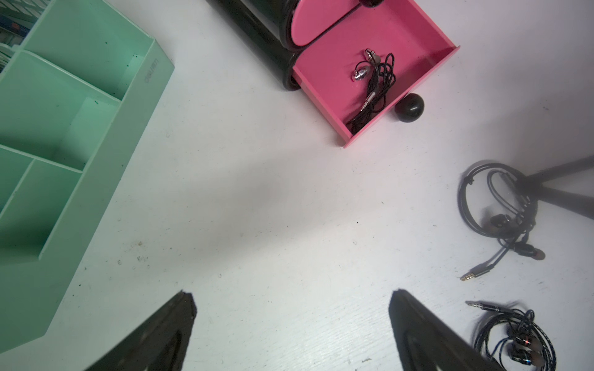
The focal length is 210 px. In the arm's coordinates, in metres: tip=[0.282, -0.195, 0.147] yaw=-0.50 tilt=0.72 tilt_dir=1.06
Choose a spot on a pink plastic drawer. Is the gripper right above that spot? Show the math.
Pink plastic drawer: at (394, 27)
Going straight down, the gripper lands at: (292, 265)
Error right in the image ≈ 0.138 m
Error up in the image ≈ 0.283 m
Image right, in the arm's axes = (cos(yaw), sin(yaw)) = (cos(-0.50), sin(-0.50)) = (0.878, -0.479)
Image up, in the arm's axes = (-sin(yaw), cos(yaw)) = (0.479, 0.878)
Move = error right × image right + error up × image up = 0.138 × (0.878, -0.479) + 0.283 × (0.479, 0.878) = (0.257, 0.182) m
Goal = tip + move = (0.282, -0.195) + (0.257, 0.182) = (0.539, -0.013) m
Length of the move = √(0.257² + 0.182²) = 0.315 m
Lined up (within 0.02 m)? 0.315 ≥ 0.02, so no
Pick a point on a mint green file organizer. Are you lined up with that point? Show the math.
Mint green file organizer: at (75, 101)
Going straight down, the gripper lands at: (292, 265)
Error right in the image ≈ -0.245 m
Error up in the image ≈ 0.169 m
Image right, in the arm's axes = (cos(yaw), sin(yaw)) = (cos(-0.50), sin(-0.50)) = (0.878, -0.479)
Image up, in the arm's axes = (-sin(yaw), cos(yaw)) = (0.479, 0.878)
Move = error right × image right + error up × image up = -0.245 × (0.878, -0.479) + 0.169 × (0.479, 0.878) = (-0.134, 0.266) m
Goal = tip + move = (0.282, -0.195) + (-0.134, 0.266) = (0.148, 0.071) m
Length of the move = √((-0.134)² + 0.266²) = 0.298 m
Lined up (within 0.02 m)? 0.298 ≥ 0.02, so no
